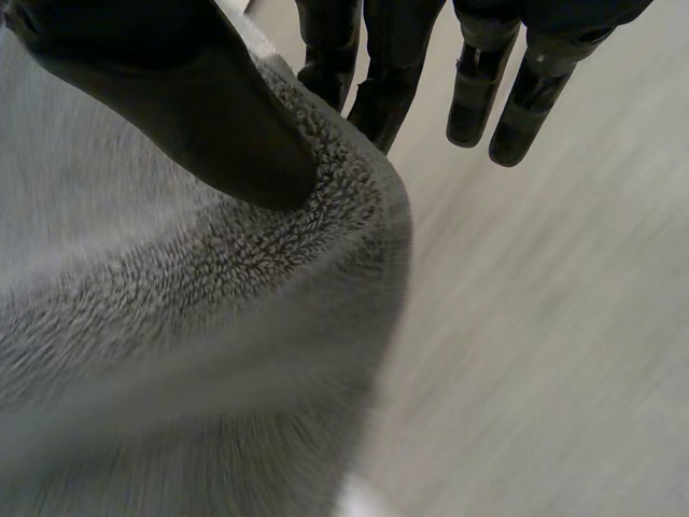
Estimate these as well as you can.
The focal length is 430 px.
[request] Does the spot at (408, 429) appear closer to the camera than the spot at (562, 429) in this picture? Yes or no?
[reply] No.
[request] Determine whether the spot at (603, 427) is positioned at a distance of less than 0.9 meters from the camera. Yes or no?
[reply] Yes.
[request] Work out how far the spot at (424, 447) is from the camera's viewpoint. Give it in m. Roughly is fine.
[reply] 0.59 meters.
